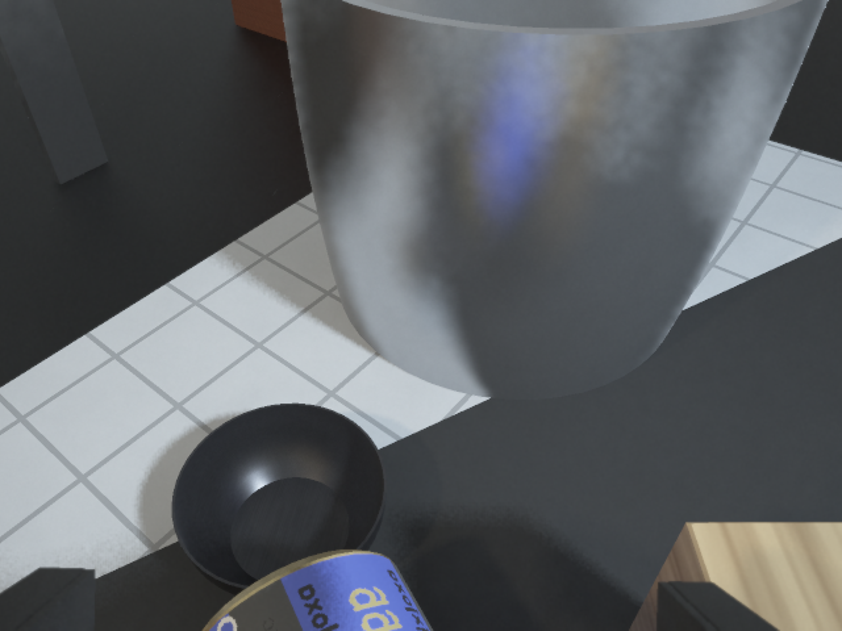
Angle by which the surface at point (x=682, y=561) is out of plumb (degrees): 0
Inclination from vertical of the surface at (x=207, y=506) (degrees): 35
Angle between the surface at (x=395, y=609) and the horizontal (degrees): 44
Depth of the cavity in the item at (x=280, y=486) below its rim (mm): 31
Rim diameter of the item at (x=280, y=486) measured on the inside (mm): 80
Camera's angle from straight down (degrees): 46
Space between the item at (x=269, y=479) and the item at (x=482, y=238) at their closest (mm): 55
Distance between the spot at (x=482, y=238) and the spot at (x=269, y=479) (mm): 140
